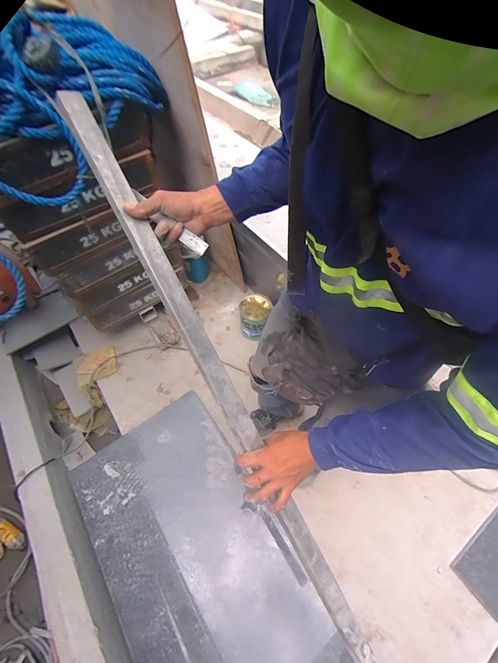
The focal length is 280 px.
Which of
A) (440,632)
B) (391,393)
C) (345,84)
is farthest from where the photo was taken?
(440,632)

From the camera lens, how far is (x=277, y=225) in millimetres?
1947

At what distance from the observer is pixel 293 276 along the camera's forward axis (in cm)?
40.7

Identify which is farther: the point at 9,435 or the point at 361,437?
the point at 9,435

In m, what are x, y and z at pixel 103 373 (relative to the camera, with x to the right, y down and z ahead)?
(-0.740, 0.215, 1.418)

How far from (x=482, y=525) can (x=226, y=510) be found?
0.966 metres

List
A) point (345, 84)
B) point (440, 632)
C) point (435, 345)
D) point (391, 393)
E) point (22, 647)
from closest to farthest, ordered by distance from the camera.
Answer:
point (345, 84)
point (435, 345)
point (391, 393)
point (440, 632)
point (22, 647)

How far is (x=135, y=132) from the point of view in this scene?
2.975 ft

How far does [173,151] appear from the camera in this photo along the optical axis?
126.4 cm

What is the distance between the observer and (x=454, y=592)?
0.953 metres

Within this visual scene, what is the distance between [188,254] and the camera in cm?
151.6

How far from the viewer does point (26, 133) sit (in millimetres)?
773

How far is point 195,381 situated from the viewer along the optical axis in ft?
4.508

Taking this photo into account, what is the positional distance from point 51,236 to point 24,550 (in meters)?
1.292

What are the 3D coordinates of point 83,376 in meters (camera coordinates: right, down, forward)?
(-0.829, 0.229, 1.402)

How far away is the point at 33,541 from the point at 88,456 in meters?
0.376

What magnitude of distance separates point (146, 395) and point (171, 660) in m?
0.903

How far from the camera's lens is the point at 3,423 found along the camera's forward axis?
1.265m

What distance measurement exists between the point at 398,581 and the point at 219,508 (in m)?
0.675

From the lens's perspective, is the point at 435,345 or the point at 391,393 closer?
the point at 435,345

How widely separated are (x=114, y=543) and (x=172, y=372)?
70.8 cm

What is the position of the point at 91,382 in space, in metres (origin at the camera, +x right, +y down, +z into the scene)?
(-0.793, 0.261, 1.408)

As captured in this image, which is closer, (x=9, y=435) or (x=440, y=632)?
(x=440, y=632)
